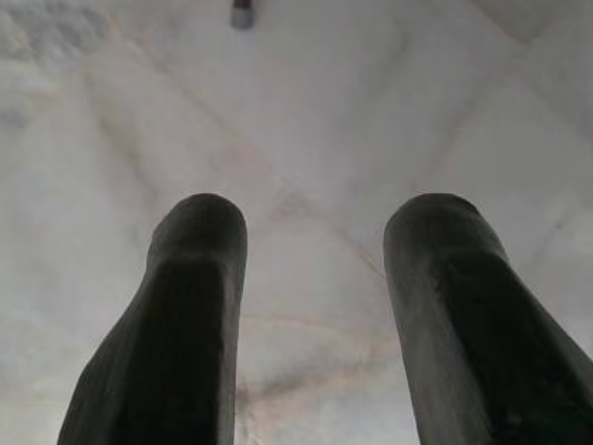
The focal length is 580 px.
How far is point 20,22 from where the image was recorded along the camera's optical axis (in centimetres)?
71.8

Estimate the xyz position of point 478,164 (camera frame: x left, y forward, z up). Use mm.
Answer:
(-195, 632, 63)

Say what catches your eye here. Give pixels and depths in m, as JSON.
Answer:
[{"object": "pale marble-tiled floor", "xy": [31, 142], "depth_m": 0.711}]

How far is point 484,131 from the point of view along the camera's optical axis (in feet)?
2.071

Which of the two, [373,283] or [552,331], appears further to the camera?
[373,283]

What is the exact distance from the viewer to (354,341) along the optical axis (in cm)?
65.8

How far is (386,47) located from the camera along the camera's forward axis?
0.647 meters

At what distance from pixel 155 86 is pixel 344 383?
0.407m

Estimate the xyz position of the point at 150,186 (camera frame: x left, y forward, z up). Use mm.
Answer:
(173, 689, 43)

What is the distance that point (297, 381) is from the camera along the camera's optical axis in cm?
67.0

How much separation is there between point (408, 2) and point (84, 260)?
0.483m

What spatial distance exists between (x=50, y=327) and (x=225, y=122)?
0.330 metres

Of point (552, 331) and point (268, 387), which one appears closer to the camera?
point (552, 331)

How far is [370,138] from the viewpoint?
0.649 m

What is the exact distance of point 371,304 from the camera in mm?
654

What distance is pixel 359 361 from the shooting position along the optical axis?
2.160 ft

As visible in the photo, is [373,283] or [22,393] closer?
[373,283]

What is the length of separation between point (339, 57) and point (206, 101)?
0.526ft
